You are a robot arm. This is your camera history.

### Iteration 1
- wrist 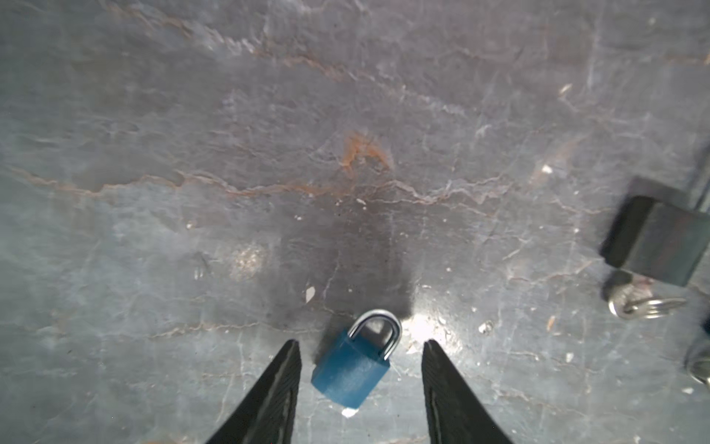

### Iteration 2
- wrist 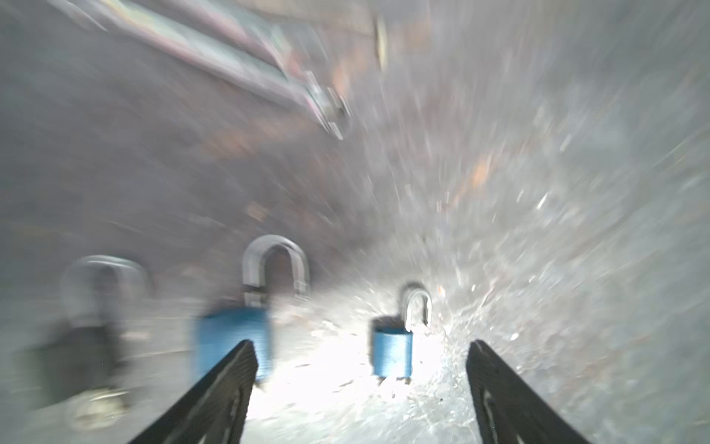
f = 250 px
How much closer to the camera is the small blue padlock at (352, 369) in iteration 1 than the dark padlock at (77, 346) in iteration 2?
2.2 centimeters
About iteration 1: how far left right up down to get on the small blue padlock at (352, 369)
left by 0.2 centimeters, down by 1.2 centimeters
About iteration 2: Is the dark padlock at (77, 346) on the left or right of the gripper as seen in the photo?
left
